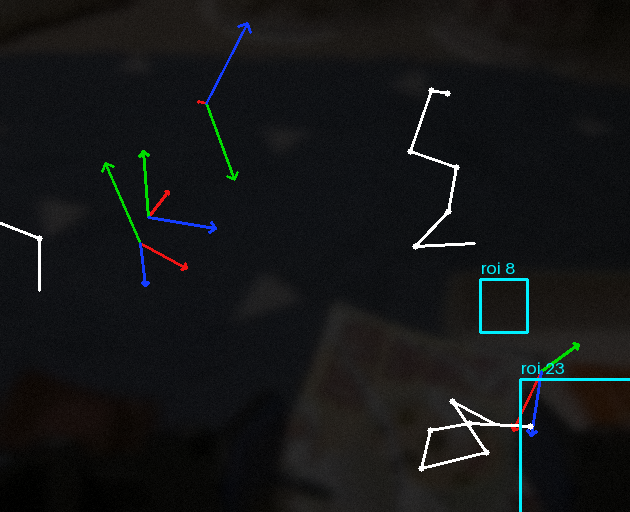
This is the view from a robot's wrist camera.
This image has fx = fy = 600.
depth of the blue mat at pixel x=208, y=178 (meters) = 0.44
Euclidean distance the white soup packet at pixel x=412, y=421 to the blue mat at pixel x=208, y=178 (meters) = 0.34
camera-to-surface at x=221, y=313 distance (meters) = 0.37
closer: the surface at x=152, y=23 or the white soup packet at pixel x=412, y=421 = white soup packet at pixel x=412, y=421
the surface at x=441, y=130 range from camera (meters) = 0.49
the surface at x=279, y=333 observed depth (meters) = 0.36
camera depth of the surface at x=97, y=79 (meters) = 0.52
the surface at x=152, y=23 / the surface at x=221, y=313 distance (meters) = 0.43
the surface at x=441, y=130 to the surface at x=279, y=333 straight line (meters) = 0.24
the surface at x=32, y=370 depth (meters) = 0.32
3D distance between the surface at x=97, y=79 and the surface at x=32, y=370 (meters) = 0.31
